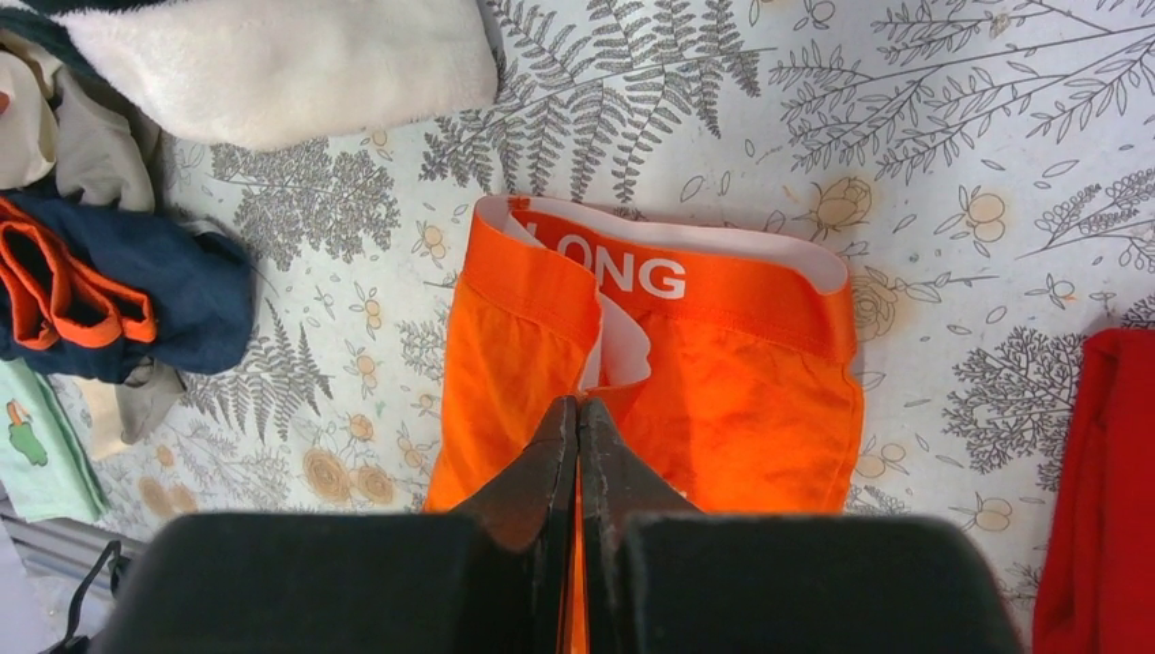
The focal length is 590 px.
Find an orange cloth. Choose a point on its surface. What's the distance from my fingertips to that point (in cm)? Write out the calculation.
Where the fingertips would meet: at (580, 406), depth: about 14.9 cm
Orange cloth: at (78, 307), depth: about 34.3 cm
Forward = object depth - fingertip depth = 34.3 - 14.9 = 19.4 cm
Right of the fingertips: about -29.7 cm
Down from the fingertips: about -3.4 cm
Total distance = sqrt(forward^2 + right^2 + down^2) = sqrt(19.4^2 + (-29.7)^2 + (-3.4)^2) = 35.6 cm
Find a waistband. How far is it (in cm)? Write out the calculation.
Pixel: (756, 282)
Edges: (468, 249), (852, 310)
Size in the image = sqrt((852 - 468)^2 + (310 - 249)^2) = 389 px
True size: about 14.4 cm
Distance from the camera = focal length * true size / size in the image = 590 * 14.4 / 389 = 21.8 cm
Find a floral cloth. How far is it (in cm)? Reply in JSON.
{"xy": [920, 132], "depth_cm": 19.6}
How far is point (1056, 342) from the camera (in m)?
0.200
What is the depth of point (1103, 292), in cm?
19.0
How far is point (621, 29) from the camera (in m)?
0.222
